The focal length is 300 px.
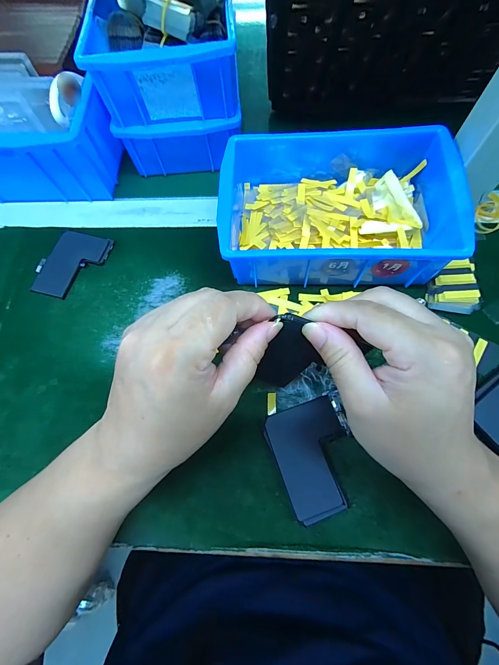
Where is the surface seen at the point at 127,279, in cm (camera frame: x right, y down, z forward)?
(-12.6, -5.4, 31.0)

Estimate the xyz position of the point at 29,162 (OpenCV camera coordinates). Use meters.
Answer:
(-0.218, -0.169, 0.297)

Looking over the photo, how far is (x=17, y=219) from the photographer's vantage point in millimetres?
347

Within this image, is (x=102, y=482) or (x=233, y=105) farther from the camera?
(x=233, y=105)

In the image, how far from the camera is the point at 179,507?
9.21 inches

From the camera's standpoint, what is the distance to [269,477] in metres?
0.238

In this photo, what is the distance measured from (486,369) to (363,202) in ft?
0.618

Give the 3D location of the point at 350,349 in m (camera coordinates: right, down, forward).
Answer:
(0.054, 0.009, 0.161)

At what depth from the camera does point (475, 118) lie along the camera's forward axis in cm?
24.0

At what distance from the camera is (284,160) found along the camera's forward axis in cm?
30.9

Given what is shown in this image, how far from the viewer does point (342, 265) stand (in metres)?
0.257

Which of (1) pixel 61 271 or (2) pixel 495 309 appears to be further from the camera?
(1) pixel 61 271

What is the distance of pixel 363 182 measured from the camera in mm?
306

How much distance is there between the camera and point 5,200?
1.160 feet

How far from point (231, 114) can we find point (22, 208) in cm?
26.5

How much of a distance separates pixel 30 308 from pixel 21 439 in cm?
12.6

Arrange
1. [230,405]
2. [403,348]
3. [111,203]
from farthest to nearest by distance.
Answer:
[111,203]
[230,405]
[403,348]

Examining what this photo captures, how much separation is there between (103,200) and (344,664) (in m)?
0.466

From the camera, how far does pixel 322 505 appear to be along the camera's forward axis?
0.218 meters

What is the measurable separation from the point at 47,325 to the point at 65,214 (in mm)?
141

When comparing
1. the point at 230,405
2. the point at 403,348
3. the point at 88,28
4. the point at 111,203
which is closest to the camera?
the point at 403,348

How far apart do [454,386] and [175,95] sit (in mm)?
323

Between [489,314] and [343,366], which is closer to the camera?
[343,366]
